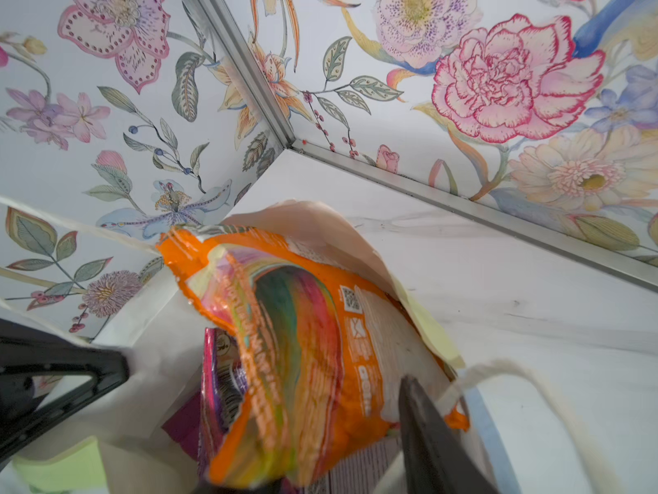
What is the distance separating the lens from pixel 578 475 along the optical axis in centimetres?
24.3

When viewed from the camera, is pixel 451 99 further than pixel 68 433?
Yes

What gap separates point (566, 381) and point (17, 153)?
70.5cm

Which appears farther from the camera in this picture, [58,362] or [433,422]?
[58,362]

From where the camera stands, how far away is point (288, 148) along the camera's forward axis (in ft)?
2.14

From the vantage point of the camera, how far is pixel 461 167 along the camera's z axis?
0.39m

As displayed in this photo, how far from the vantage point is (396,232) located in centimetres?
42.0

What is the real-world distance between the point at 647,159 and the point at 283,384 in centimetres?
37.1

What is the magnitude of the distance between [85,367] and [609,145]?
445mm

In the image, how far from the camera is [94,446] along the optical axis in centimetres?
13.7

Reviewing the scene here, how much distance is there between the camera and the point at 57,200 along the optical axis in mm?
431

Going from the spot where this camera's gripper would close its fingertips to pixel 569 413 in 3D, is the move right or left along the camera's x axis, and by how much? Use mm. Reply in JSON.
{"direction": "right", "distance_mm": 229}

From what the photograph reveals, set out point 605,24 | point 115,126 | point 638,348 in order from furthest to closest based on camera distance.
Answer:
1. point 115,126
2. point 638,348
3. point 605,24

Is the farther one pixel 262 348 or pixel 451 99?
pixel 451 99

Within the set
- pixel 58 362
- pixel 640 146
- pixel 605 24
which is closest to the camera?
pixel 58 362

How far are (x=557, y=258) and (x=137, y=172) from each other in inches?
25.29

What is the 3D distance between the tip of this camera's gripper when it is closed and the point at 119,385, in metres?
0.15

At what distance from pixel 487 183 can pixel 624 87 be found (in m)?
0.17

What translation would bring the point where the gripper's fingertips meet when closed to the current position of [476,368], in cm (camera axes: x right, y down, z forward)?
(15.7, 7.7, 20.2)

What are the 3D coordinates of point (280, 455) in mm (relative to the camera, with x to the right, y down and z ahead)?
(-11, 46, 68)

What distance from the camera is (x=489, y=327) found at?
318 mm

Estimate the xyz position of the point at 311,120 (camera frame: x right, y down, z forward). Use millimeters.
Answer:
(-35, -240, 552)

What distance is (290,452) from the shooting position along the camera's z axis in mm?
71

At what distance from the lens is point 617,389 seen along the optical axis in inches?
10.14

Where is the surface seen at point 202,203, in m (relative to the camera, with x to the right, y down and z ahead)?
(-0.265, -0.087, 0.591)

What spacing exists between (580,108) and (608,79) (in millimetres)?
30

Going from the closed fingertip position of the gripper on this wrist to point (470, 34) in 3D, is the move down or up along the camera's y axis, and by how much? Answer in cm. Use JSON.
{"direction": "up", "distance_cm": 24.4}
